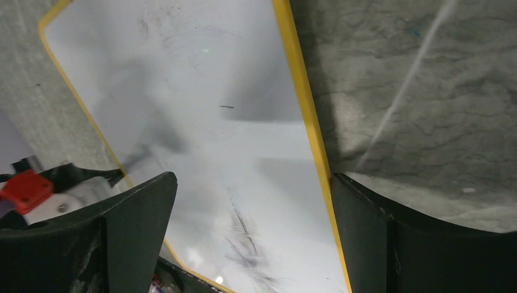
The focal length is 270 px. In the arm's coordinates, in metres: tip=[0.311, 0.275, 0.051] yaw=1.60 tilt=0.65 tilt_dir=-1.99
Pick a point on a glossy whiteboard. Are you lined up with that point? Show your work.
Glossy whiteboard: at (173, 66)
Spot straight below the gripper: (282, 151)
Offset right in the picture ≈ -0.091 m
Offset up in the picture ≈ 0.039 m
Picture right, in the arm's axes = (cos(yaw), sin(yaw)) = (cos(1.60), sin(1.60)) = (-0.029, 1.000)
Picture up, in the arm's axes = (-sin(yaw), cos(yaw)) = (-1.000, -0.029)
Move = offset right · picture right + offset up · picture up = -0.091 · (-0.029, 1.000) + 0.039 · (-1.000, -0.029) = (-0.036, -0.092) m
New position = tip + move = (0.311, 0.275) + (-0.036, -0.092) = (0.275, 0.183) m
Distance to move = √((-0.036)² + (-0.092)²) = 0.099 m
Lined up (within 0.02 m)? 0.099 ≥ 0.02, so no
